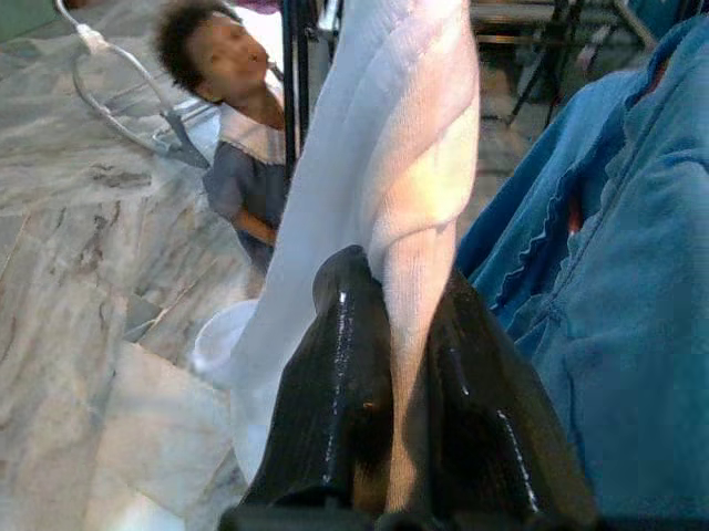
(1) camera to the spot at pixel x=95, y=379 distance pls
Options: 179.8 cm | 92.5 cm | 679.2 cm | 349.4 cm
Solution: 92.5 cm
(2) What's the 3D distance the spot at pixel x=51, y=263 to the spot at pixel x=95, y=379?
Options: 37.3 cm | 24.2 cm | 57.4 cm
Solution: 37.3 cm
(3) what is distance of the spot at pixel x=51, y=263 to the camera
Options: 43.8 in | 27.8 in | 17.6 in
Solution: 43.8 in
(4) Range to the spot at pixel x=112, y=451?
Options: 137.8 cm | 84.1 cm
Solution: 84.1 cm
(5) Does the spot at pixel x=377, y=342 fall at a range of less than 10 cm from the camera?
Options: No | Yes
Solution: Yes
